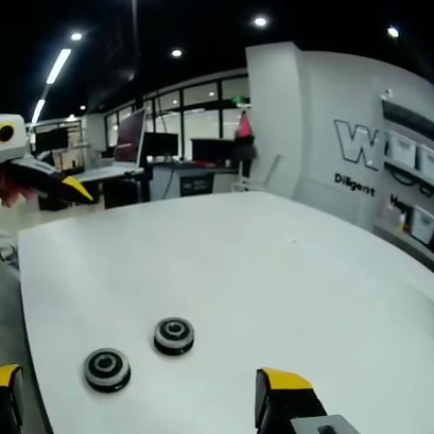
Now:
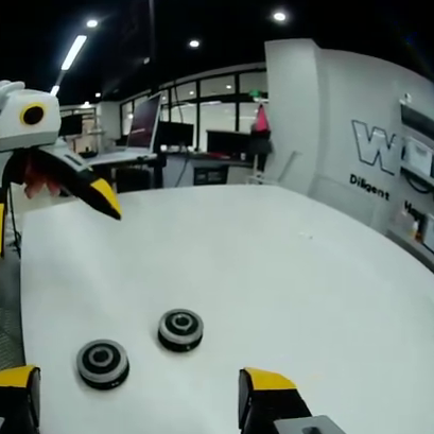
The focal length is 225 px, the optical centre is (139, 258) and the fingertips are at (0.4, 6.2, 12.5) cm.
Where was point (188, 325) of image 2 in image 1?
[180, 331]
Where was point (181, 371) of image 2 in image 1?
[177, 373]
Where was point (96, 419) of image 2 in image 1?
[103, 419]
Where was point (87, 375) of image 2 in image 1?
[93, 379]
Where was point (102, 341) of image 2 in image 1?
[105, 349]
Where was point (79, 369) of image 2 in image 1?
[85, 375]
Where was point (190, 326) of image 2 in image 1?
[182, 332]
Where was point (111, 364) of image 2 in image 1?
[115, 369]
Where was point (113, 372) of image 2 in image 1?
[116, 376]
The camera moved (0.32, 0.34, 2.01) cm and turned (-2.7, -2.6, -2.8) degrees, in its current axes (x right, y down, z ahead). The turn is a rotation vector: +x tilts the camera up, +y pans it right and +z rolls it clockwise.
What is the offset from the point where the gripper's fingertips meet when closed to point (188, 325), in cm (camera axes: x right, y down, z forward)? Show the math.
Match in image 1: (180, 331)
Lens distortion: small
Corrected for the turn = (180, 331) rotated by (2.7, 2.6, 2.8) degrees = (187, 322)
Shift in y = 322 - 325 = -3 px, too small to triangulate
Depth by eye ≈ 19.6 cm
Right of the camera ≈ 4.5 cm
Down from the camera ≈ 6.2 cm
Offset = (right, down, depth) - fingertips = (4.5, 6.2, 19.6) - (0.4, 6.2, 12.5) = (4.1, 0.0, 7.1) cm
Between the fingers? no
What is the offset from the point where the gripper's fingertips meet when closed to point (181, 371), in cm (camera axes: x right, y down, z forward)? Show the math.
Match in image 1: (177, 373)
Lens distortion: too large to triangulate
Depth by eye ≈ 17.3 cm
Right of the camera ≈ 3.6 cm
Down from the camera ≈ 9.8 cm
Offset = (right, down, depth) - fingertips = (3.6, 9.8, 17.3) - (0.4, 6.2, 12.5) = (3.2, 3.6, 4.8) cm
Between the fingers? no
